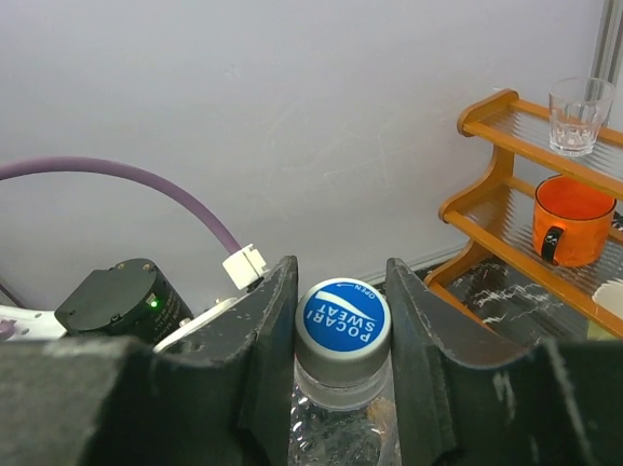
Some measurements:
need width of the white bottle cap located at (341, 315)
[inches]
1.0in.
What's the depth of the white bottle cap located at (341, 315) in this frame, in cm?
12.0cm.
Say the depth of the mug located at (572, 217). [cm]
51.0cm.
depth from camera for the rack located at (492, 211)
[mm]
698mm.
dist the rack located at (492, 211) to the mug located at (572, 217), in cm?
19.1cm.
